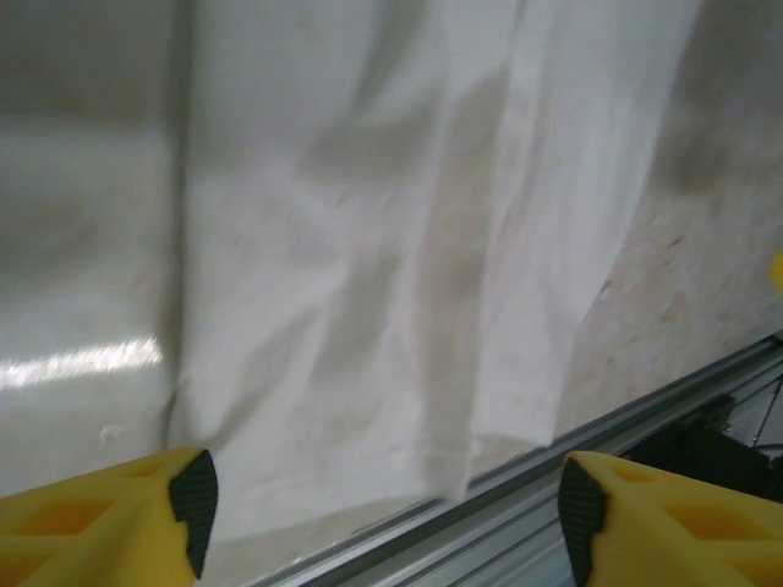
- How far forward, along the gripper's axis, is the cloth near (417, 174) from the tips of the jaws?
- About 11.0 centimeters
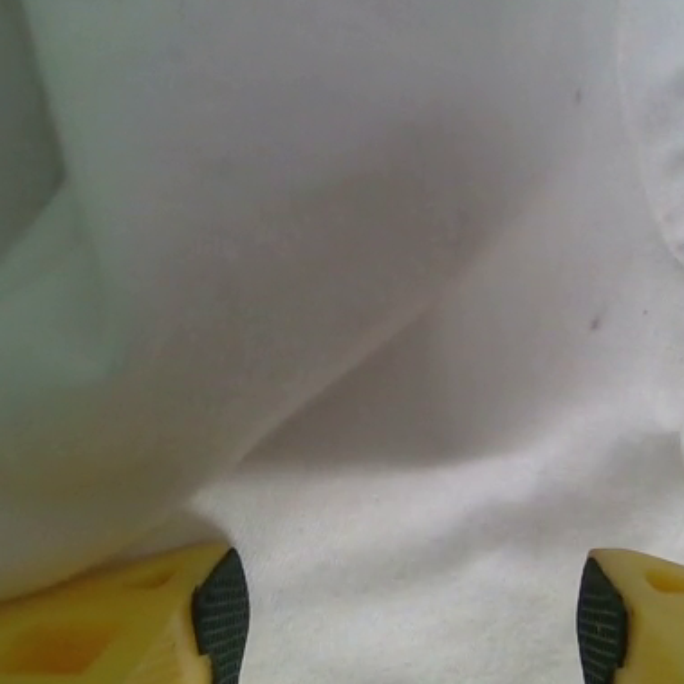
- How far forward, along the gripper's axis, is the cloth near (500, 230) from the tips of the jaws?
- About 3.1 centimeters
